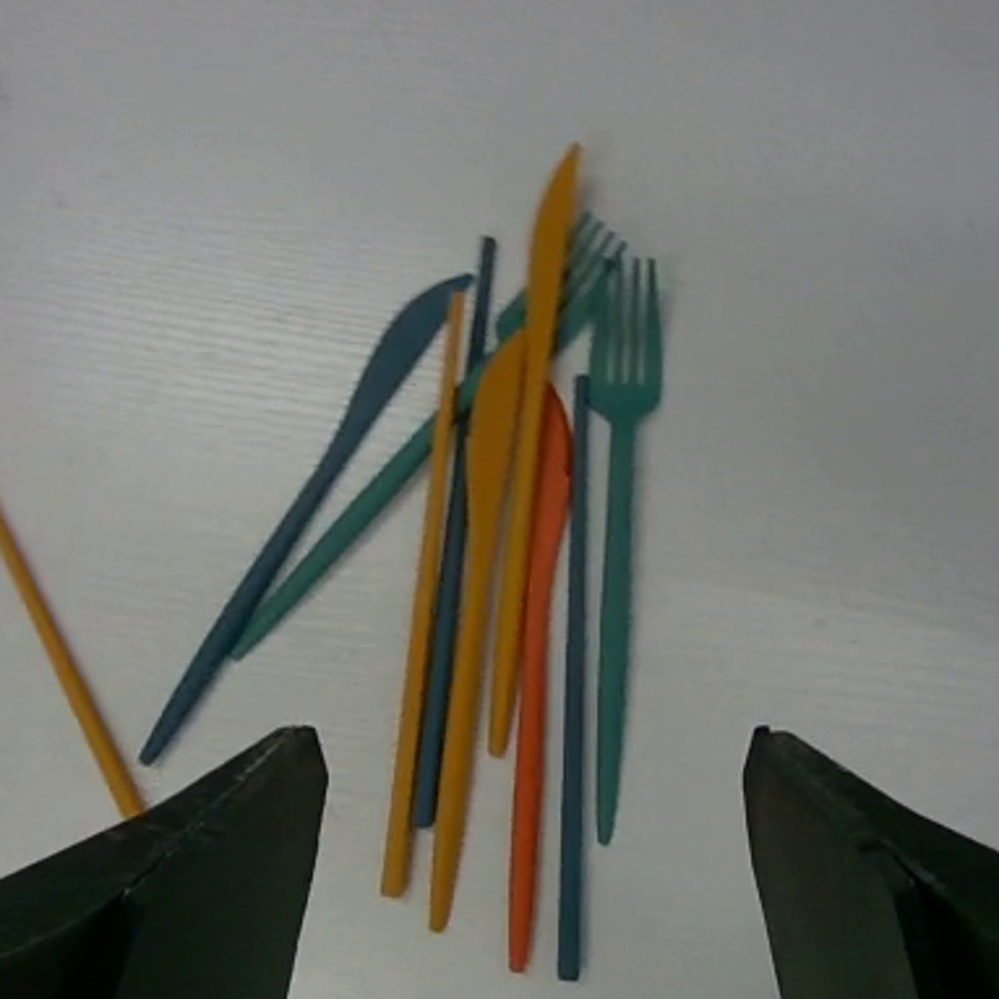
Input: How far forward, along the gripper's axis, is the teal fork located at column 627, row 353 from the tips of the jaws?
Output: 188 mm
Input: What's the lateral misalignment of the teal fork located at column 627, row 353 relative to the jaws?
Output: 29 mm right
